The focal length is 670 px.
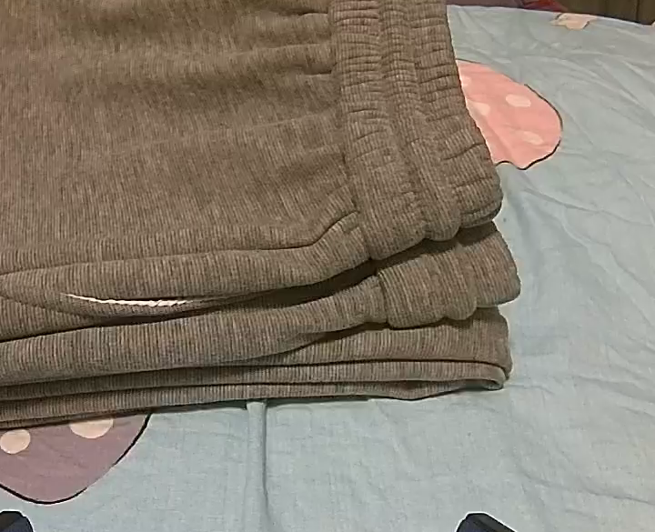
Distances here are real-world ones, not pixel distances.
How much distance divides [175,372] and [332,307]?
6.0 centimetres

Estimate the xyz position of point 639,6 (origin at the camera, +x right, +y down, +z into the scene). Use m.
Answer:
(0.758, -0.632, 1.421)

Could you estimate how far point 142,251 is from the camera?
234 mm

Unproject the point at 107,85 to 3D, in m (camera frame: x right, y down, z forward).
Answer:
(-0.101, -0.088, 0.302)

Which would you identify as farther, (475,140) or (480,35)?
(480,35)

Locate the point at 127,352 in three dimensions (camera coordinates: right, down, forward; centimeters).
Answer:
(-6.6, 2.8, 21.7)

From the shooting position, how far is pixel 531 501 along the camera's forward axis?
0.734 feet

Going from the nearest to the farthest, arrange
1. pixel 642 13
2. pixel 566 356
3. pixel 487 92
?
pixel 566 356
pixel 487 92
pixel 642 13

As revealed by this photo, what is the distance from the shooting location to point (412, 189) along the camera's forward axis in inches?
9.20

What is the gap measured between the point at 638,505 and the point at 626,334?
9.1 cm

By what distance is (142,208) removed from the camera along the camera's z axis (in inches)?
10.56

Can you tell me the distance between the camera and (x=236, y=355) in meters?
0.228

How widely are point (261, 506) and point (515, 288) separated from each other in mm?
119

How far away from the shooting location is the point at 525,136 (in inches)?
16.37

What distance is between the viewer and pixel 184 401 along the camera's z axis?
0.239 m

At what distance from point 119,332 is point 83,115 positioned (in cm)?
13.6

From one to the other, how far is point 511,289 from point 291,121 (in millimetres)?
108

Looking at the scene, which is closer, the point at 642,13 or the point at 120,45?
the point at 120,45

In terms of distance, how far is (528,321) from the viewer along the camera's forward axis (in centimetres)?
29.3

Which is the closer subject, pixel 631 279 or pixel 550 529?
pixel 550 529

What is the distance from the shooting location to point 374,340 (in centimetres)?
24.4

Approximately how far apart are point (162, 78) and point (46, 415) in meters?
0.157

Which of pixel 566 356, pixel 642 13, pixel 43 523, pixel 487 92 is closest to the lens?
pixel 43 523
